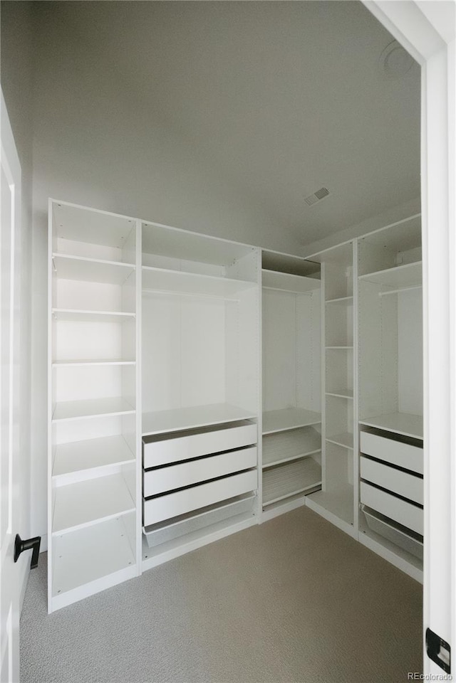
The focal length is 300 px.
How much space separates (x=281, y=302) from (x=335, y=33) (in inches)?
78.9

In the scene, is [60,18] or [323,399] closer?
[60,18]

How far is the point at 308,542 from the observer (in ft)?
7.34

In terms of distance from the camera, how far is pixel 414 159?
210 cm

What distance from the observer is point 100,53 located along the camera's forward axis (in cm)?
164

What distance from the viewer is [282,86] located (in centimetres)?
173

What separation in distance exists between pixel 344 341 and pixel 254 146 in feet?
6.18

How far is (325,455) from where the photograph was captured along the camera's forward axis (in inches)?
108

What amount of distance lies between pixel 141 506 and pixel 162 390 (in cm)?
89

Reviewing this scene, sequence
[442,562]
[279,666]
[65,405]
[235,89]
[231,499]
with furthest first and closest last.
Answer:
[231,499]
[65,405]
[235,89]
[279,666]
[442,562]

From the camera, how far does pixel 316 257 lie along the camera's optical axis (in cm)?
271

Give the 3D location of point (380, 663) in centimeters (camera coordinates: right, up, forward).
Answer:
(71, -150, 139)

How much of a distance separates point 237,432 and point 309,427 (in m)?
1.15

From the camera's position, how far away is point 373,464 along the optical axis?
2.17 m

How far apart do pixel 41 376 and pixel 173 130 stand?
199 cm

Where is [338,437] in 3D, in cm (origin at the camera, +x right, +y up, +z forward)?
(103, -89, 277)

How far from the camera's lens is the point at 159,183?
241 cm

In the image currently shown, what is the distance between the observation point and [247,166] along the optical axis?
241 centimetres

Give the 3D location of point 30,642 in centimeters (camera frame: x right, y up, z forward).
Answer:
(-98, -150, 148)

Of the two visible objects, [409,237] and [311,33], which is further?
[409,237]

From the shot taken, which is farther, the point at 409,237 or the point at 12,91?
the point at 409,237

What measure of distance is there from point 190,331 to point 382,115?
2.03 meters

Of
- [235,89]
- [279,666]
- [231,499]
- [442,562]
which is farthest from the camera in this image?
[231,499]
